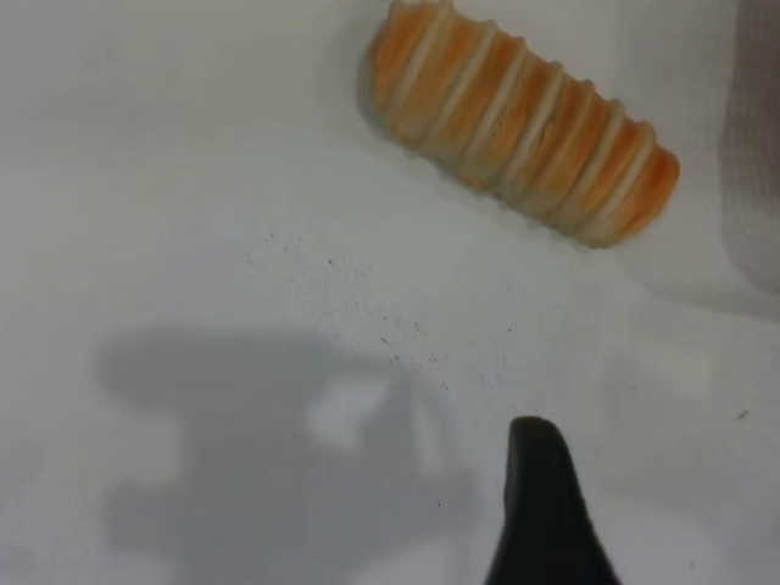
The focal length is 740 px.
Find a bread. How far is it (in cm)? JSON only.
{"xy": [527, 133], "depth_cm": 27.9}
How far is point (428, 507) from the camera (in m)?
0.291
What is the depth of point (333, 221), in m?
0.303
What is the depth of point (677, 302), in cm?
32.7
